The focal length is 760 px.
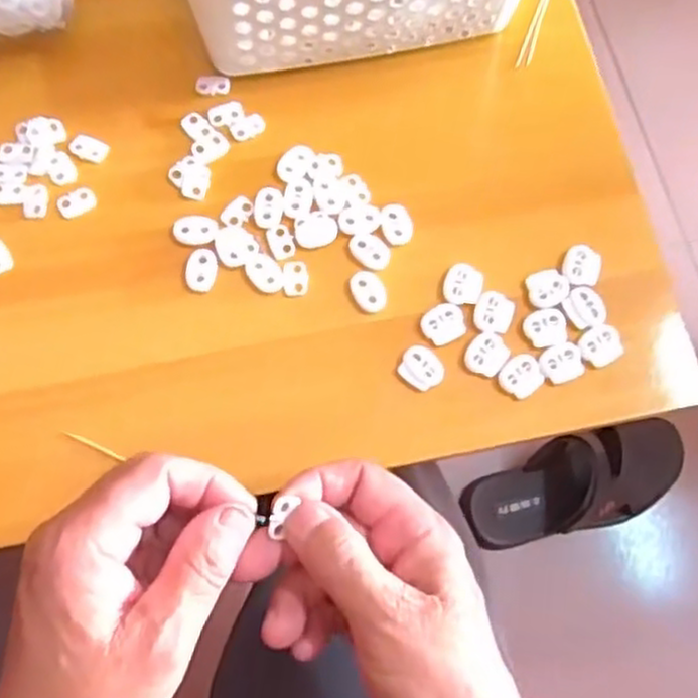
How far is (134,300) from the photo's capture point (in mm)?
392

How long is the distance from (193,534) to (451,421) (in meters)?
0.149

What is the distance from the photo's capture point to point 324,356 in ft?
1.286

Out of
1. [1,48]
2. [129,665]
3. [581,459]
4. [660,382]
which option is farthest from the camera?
[581,459]

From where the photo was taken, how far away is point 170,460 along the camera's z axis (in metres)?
0.300

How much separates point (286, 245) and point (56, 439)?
152 mm

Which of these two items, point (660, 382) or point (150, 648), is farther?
point (660, 382)

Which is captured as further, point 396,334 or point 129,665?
point 396,334

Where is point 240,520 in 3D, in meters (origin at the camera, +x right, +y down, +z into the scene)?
(-0.043, 0.068, 0.302)

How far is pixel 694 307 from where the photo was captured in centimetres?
95.7

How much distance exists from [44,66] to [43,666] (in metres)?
0.327

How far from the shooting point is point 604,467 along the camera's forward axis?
808 mm

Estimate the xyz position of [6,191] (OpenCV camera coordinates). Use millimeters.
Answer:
(-184, -84, 407)

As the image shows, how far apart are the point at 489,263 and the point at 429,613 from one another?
190mm

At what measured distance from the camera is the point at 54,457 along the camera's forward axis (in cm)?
37.4

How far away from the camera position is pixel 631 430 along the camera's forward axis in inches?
32.04

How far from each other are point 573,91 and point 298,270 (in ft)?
0.642

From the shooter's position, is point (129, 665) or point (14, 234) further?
point (14, 234)

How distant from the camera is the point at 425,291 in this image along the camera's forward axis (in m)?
0.398

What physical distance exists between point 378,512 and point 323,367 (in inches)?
3.65

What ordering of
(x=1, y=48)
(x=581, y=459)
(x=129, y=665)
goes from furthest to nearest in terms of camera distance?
(x=581, y=459) > (x=1, y=48) > (x=129, y=665)

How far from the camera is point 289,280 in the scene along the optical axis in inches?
15.67

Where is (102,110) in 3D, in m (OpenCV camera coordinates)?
(-0.138, -0.134, 0.425)
